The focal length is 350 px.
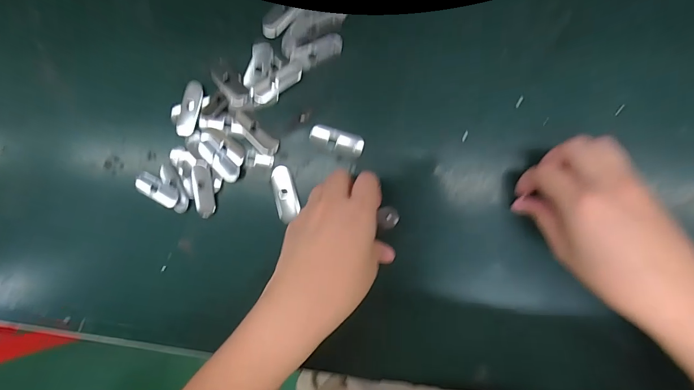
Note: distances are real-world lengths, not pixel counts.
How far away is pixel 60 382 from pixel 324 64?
147.0 centimetres

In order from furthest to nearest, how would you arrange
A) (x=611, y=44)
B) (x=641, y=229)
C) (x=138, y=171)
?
(x=138, y=171)
(x=611, y=44)
(x=641, y=229)

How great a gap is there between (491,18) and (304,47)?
169 mm

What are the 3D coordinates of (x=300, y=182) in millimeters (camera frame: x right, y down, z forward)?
(-43, -12, 324)

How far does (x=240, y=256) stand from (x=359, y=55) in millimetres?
221

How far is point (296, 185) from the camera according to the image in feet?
1.065

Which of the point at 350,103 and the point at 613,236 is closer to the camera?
the point at 613,236

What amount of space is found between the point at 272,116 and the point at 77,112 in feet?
0.701

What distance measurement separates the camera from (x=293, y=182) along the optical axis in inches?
12.77

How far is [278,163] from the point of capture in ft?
1.067

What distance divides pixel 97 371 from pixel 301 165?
1.297 meters

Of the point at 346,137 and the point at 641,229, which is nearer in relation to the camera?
the point at 641,229

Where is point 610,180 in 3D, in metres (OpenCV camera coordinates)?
(0.168, -0.010, 0.221)

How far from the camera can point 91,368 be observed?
3.752 ft

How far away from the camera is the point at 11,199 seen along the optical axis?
0.384 meters

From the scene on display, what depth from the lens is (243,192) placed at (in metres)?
0.333

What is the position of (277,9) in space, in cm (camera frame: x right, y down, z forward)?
(-6.5, -17.3, 32.3)

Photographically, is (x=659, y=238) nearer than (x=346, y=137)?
Yes

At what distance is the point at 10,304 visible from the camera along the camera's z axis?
1.213 ft

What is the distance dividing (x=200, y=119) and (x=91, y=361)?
124.0 cm

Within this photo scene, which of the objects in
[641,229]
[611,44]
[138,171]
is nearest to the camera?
[641,229]

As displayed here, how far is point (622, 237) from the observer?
0.208m

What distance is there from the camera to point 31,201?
38.4cm
